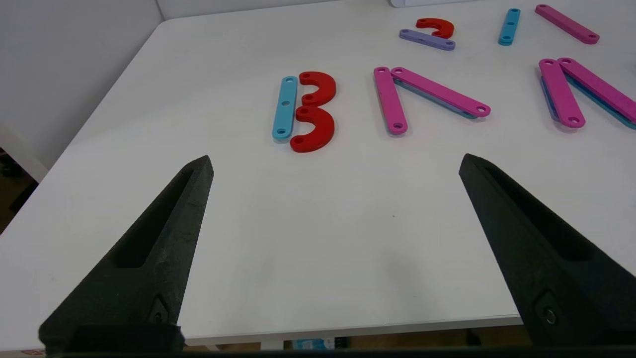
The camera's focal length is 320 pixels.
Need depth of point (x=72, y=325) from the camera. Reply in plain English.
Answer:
Point (x=72, y=325) appears at a camera distance of 6.1cm.
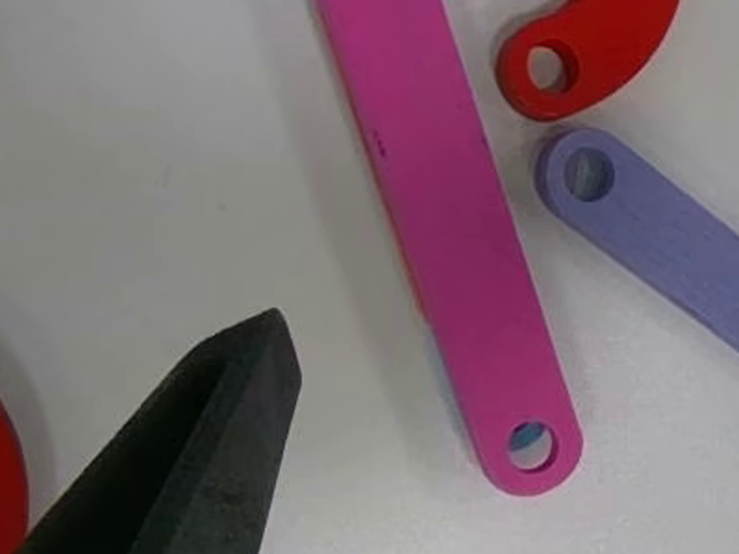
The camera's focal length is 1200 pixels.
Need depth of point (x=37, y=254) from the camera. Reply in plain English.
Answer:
Point (x=37, y=254) appears at a camera distance of 21.7cm.
